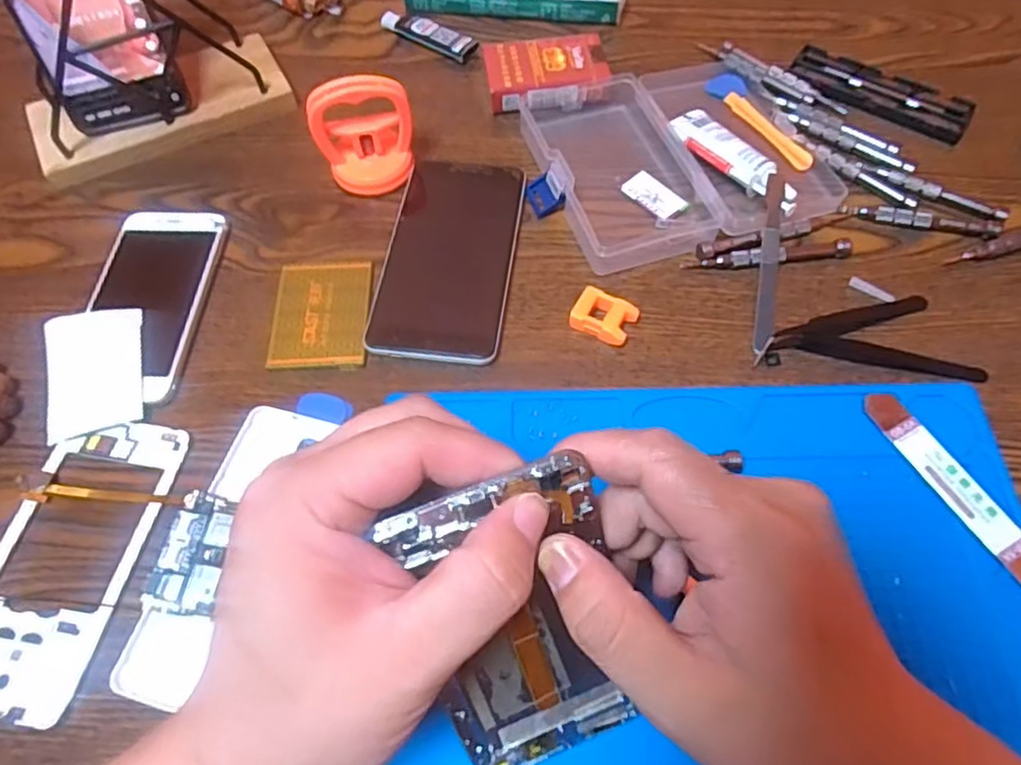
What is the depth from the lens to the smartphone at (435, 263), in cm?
40.9
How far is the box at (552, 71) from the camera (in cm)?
48.4
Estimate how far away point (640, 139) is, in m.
0.436
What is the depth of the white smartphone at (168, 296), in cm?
39.5
